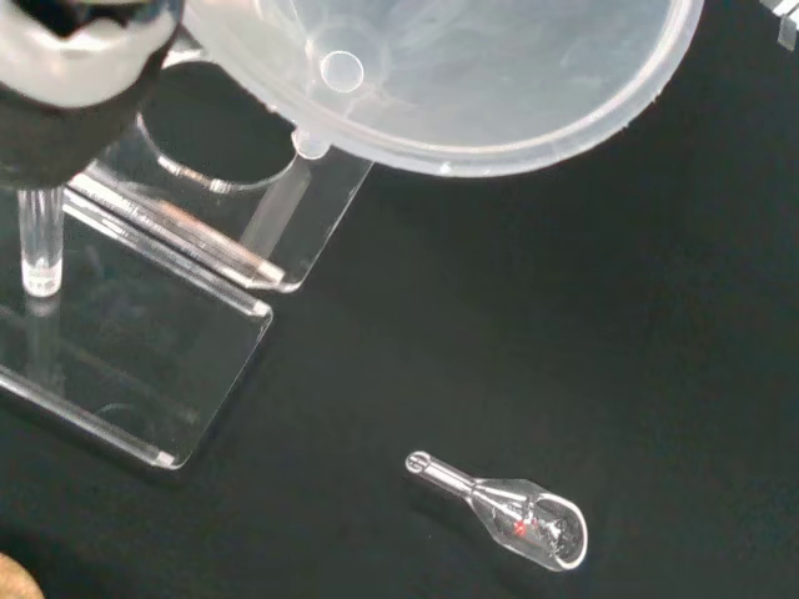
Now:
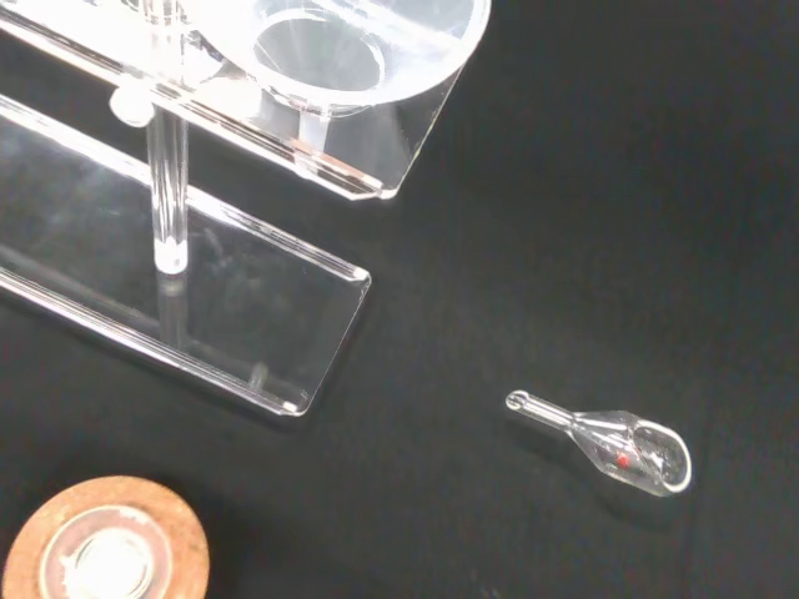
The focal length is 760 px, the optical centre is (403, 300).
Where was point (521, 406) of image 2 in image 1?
[421, 469]
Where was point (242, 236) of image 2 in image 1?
[130, 256]
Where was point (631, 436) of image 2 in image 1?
[531, 507]
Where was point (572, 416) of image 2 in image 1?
[473, 482]
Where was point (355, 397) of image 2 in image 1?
[241, 448]
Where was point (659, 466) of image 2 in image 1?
[555, 537]
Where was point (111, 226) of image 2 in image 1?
out of view
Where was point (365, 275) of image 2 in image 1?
[266, 310]
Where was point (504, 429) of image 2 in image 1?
[401, 491]
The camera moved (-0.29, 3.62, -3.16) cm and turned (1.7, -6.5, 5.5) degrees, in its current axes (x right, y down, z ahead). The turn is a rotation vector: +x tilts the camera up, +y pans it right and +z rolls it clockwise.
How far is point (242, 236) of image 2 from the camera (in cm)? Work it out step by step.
Same point in image 1: (130, 256)
Lens distortion: small
With the camera's turn undone = (130, 256) rotated by (-1.7, 6.5, -5.5) degrees = (222, 301)
Disparity in y = 301 - 236 = 65 px
Pixels from centre = 301 - 300 = 1 px
Depth = (focal length × move down - pixels from centre × move ahead) / disparity = (760 × 3.62 - 1 × (-3.16)) / 65 = (2751.2 - (-3.16)) / 65 = 2754.36 / 65 = 42.4 cm
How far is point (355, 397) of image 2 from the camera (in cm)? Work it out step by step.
Same point in image 1: (241, 448)
Lens distortion: small
With the camera's turn undone = (241, 448) rotated by (-1.7, 6.5, -5.5) degrees = (344, 480)
Disparity in y = 480 - 397 = 83 px
Pixels from centre = 480 - 300 = 180 px
Depth = (focal length × move down - pixels from centre × move ahead) / disparity = (760 × 3.62 - 180 × (-3.16)) / 83 = (2751.2 - (-568.8)) / 83 = 3320 / 83 = 40.0 cm
